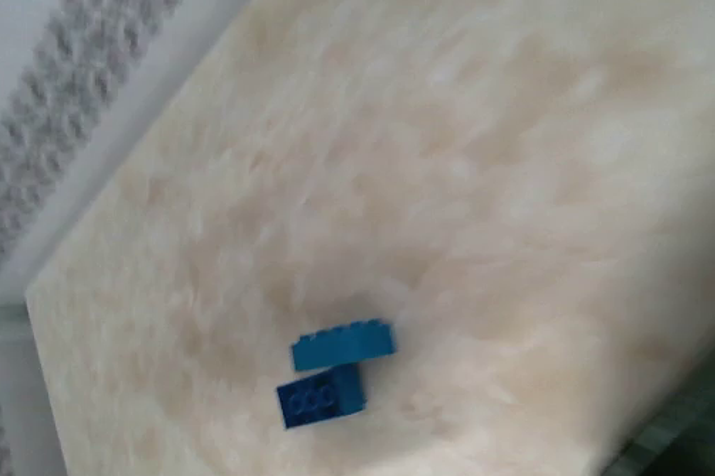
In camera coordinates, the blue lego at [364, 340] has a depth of 34 centimeters.
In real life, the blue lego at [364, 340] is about 7 centimeters long.
